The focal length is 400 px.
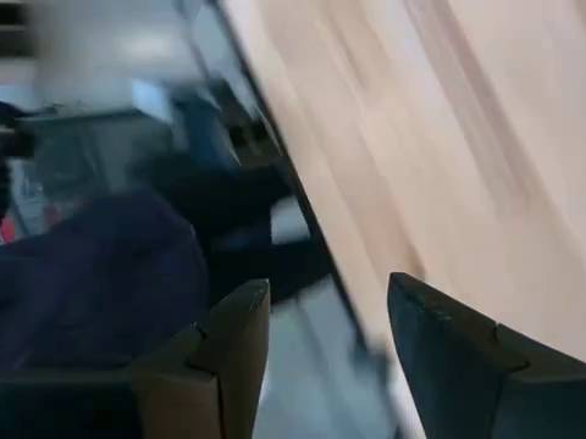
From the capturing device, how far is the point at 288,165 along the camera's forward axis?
0.370 metres

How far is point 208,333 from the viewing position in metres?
0.070

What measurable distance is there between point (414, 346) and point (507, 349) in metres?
0.026

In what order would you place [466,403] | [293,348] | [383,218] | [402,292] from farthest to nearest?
1. [293,348]
2. [383,218]
3. [402,292]
4. [466,403]

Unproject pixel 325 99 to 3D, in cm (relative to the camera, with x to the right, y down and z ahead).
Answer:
(2.5, -9.3, 30.6)

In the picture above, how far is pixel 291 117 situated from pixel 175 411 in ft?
1.071

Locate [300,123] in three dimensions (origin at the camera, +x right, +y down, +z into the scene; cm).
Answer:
(0.7, -8.2, 34.0)

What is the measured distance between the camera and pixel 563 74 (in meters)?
0.172

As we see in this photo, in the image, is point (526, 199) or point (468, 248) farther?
point (468, 248)

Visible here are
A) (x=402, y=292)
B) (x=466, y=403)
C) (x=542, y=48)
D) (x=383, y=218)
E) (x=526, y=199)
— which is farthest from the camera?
(x=383, y=218)

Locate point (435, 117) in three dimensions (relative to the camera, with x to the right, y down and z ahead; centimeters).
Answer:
(8.3, -5.9, 23.1)

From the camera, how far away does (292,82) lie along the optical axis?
1.099 ft

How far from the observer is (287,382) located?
2.315 metres

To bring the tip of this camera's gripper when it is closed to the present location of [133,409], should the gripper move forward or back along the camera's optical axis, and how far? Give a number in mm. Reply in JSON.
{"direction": "back", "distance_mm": 73}

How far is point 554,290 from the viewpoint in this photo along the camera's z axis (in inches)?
7.82

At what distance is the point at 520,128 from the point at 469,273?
0.089 m

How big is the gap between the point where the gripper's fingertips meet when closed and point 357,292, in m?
0.235

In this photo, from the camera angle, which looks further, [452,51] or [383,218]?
[383,218]

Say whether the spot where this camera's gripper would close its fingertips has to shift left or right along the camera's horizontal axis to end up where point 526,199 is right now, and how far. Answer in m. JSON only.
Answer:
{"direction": "right", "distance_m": 0.108}

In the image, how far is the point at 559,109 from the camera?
0.177m

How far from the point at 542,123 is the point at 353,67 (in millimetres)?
131

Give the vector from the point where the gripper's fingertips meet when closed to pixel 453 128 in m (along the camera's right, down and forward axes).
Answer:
(0.080, -0.070, 0.114)

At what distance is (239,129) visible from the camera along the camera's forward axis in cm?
34.7

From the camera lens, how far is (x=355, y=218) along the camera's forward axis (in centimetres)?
31.2

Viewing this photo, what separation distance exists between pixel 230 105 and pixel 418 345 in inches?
12.61

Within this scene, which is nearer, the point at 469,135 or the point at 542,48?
the point at 542,48

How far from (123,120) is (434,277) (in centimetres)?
135.4
